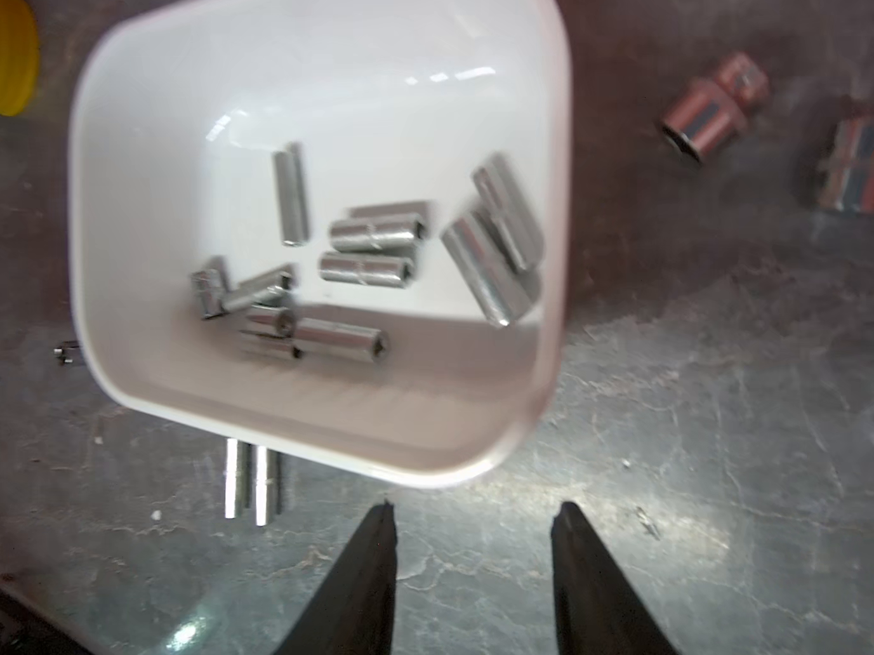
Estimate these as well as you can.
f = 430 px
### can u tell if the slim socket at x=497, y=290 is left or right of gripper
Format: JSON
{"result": "right"}

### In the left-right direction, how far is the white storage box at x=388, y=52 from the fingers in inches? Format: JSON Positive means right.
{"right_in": -1.4}

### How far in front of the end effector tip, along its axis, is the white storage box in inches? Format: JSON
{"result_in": 5.8}

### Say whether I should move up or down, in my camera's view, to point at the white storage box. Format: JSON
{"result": "up"}

